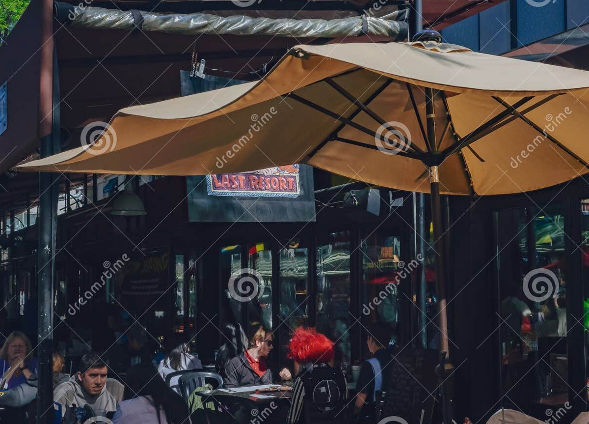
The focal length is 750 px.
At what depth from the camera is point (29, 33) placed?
6135 millimetres

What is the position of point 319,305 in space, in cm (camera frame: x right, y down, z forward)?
(38, 144, 1150)

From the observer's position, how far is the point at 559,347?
8.15 meters

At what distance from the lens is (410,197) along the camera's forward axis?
982cm

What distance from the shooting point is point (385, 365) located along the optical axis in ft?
22.2

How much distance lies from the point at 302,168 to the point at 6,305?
17.3m

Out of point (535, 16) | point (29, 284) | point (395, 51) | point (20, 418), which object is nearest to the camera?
point (395, 51)

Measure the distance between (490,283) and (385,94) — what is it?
15.1ft

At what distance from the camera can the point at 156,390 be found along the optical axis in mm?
5750

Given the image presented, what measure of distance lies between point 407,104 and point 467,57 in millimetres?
1732

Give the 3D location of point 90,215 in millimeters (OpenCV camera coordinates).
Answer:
(-4279, 74, 15898)

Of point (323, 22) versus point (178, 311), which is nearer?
point (323, 22)

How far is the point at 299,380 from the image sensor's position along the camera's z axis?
246 inches

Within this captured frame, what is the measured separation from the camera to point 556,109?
466 cm

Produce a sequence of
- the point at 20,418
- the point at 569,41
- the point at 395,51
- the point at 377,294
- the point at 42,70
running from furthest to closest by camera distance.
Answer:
1. the point at 377,294
2. the point at 569,41
3. the point at 20,418
4. the point at 42,70
5. the point at 395,51

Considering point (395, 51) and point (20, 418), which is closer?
point (395, 51)

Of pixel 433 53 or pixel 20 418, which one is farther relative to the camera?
pixel 20 418

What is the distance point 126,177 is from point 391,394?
1152 centimetres

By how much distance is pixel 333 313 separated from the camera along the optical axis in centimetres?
1113

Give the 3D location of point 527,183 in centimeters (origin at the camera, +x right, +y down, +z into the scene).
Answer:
(182, -22, 582)

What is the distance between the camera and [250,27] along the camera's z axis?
6841mm

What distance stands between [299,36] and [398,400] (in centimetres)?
347

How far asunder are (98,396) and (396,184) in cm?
311
